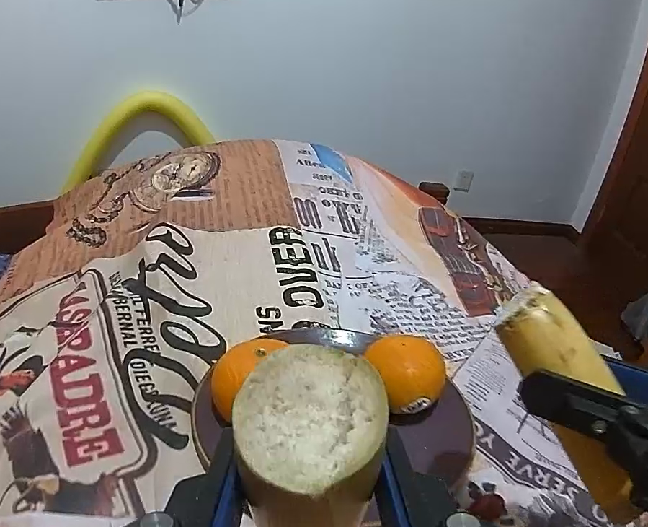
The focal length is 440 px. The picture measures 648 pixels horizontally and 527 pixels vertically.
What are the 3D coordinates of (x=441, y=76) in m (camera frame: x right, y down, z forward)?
(0.440, -0.718, 1.537)

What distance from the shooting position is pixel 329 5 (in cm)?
126.8

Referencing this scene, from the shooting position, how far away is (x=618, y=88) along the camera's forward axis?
5.893 ft

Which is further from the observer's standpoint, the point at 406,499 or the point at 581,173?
the point at 581,173

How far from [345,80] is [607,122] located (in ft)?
4.840

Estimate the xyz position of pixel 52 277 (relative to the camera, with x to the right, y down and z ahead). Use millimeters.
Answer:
(-313, 6, 446)

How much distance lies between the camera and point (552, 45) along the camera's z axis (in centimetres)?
157.1

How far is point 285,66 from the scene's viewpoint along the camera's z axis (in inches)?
53.09

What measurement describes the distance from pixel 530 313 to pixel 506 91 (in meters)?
1.799

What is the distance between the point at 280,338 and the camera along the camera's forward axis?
1.178ft

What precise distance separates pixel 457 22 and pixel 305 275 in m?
1.426

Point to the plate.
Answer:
(438, 440)

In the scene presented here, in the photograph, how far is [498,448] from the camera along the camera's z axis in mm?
290

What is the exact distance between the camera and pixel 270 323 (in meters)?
0.396

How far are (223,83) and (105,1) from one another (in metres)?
0.473

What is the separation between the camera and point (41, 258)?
479 millimetres

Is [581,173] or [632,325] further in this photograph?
[581,173]
